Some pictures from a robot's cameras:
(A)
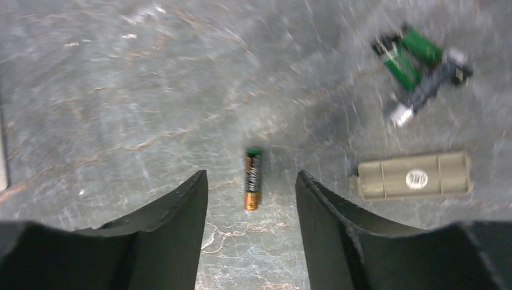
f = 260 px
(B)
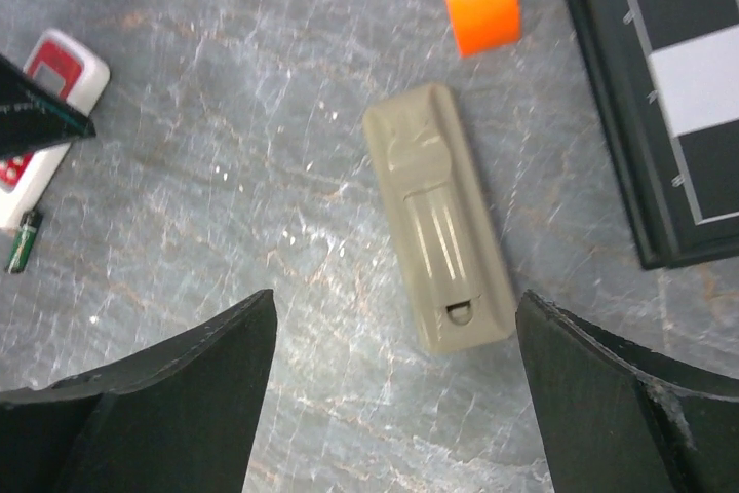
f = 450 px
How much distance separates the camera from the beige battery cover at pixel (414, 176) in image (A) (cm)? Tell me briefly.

Roughly 15.0 cm from the viewpoint.

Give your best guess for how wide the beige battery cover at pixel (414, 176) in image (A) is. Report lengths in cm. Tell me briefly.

Somewhere near 2.4 cm.

